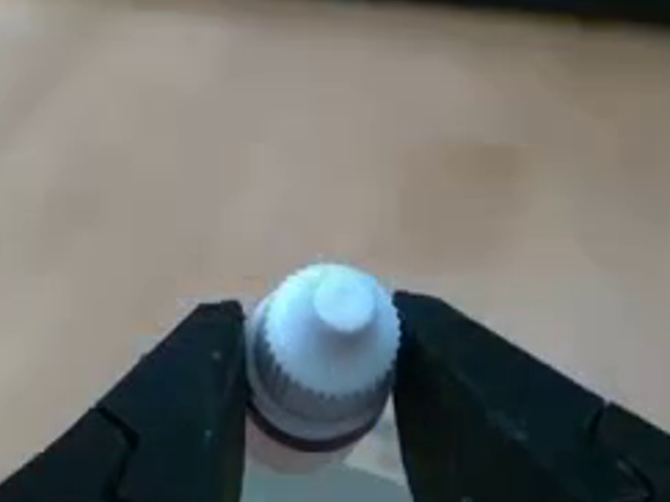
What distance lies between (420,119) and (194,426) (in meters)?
0.272

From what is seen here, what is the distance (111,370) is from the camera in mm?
298

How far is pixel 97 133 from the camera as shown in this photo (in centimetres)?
36.2

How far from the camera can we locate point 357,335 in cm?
9.0

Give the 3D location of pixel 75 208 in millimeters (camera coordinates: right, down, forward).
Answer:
(-102, -17, 342)

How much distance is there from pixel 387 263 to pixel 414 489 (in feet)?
0.667

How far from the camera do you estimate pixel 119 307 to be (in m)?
0.312

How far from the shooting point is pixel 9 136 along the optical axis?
37.1cm

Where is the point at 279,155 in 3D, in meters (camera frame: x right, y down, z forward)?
(-0.022, -0.036, 0.337)

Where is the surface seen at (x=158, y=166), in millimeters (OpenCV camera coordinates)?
(-70, -33, 345)

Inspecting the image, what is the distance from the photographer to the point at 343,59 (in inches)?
14.07

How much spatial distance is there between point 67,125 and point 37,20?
0.080 m

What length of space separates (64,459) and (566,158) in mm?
269

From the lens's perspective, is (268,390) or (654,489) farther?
(268,390)

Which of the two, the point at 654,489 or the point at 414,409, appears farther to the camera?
the point at 414,409

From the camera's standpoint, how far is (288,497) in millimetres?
260

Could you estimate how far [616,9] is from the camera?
32.8 cm

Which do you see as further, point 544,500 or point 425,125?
point 425,125

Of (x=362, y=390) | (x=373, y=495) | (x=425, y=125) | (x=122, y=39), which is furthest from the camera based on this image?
(x=122, y=39)

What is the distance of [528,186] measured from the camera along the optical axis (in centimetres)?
31.0

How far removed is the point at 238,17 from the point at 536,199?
0.519 feet

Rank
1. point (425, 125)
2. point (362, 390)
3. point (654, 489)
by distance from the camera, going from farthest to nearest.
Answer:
1. point (425, 125)
2. point (362, 390)
3. point (654, 489)

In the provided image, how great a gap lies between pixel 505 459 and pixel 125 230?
0.892ft
